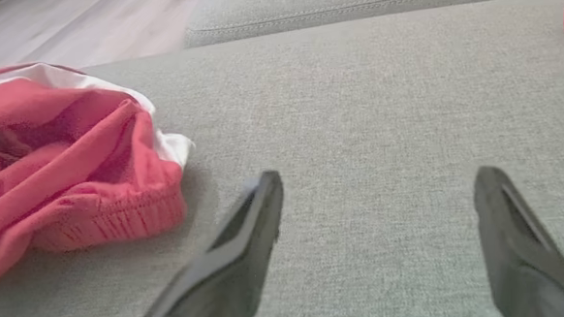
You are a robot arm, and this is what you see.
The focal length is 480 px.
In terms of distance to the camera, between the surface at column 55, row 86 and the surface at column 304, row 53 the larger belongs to the surface at column 304, row 53.
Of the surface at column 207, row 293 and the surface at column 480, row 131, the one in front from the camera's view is the surface at column 207, row 293.
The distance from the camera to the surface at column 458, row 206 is 19.7 cm.
